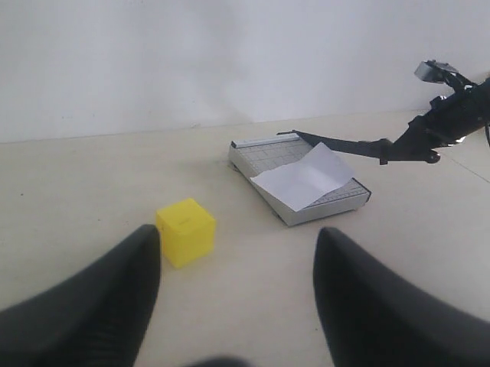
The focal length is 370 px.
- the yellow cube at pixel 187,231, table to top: 6cm
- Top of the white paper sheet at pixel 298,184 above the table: 5cm
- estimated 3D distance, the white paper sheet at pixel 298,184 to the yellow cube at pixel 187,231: 25cm
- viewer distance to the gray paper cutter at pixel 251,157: 72cm
